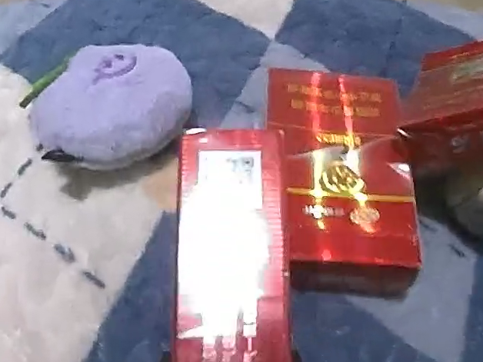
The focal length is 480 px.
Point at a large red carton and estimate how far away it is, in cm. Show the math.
Position in the image: (233, 322)
Edges: (174, 337), (289, 337)
Apparent size = 289 - 174 = 115 px
Actual size ~ 2.4 cm
Depth = focal length * actual size / apparent size = 480 * 2.4 / 115 = 10.0 cm
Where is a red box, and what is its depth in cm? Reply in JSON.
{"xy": [353, 231], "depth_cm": 15.9}
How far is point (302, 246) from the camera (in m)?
0.157
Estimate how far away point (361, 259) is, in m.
0.156
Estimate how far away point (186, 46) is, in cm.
22.4
